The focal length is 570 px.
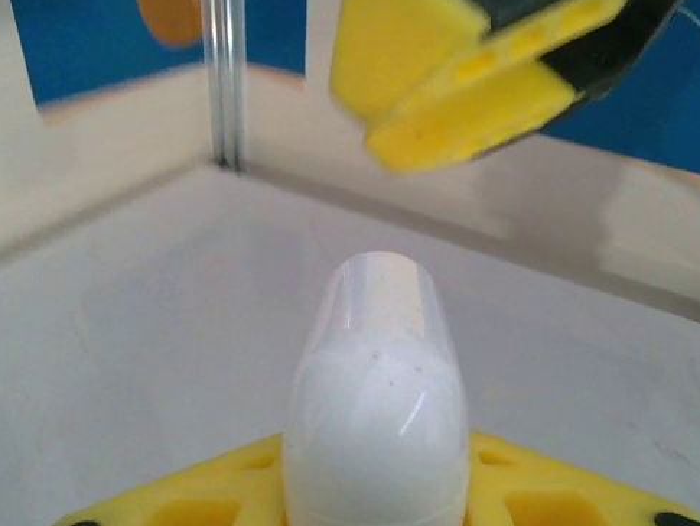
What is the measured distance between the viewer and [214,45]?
2.503 feet

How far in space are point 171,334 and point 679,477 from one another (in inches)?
16.42

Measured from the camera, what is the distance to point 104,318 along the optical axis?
516mm

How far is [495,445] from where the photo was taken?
75 mm

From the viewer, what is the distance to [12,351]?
0.48 meters

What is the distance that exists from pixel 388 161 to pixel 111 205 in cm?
62.1

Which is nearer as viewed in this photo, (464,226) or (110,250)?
(110,250)

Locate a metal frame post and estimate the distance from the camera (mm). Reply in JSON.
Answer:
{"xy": [222, 32], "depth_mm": 756}

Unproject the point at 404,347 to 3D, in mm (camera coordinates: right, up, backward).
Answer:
(6, -9, -64)

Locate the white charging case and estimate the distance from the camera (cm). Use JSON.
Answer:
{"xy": [373, 437], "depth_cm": 5.6}

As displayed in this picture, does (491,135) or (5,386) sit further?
(5,386)

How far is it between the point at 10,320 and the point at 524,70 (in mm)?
502

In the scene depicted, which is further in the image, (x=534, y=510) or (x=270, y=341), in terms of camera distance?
(x=270, y=341)

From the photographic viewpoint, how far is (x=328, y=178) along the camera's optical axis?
0.80m

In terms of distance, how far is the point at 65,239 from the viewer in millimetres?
621

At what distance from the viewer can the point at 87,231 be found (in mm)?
637

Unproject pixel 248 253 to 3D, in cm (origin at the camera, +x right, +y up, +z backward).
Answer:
(-10.9, 1.1, -61.9)

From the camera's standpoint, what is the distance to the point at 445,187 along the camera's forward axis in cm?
71.5

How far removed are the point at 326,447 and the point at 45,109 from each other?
2.132ft
